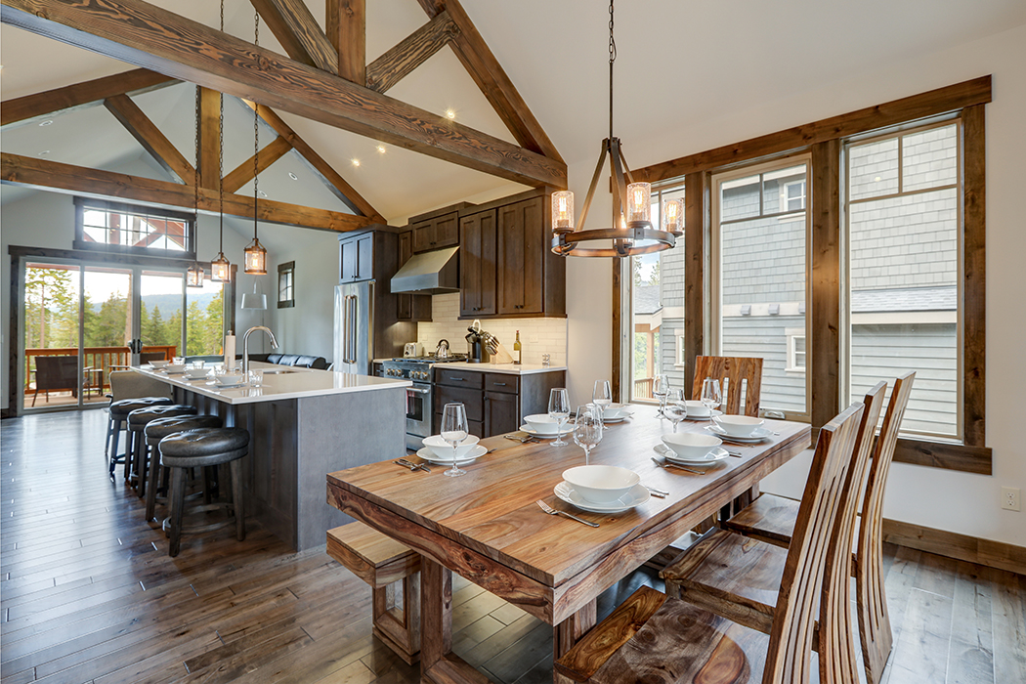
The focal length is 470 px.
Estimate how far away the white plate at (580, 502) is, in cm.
126.7
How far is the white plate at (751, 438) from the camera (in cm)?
203.9
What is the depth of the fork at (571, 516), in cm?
126.2
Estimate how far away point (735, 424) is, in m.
2.102
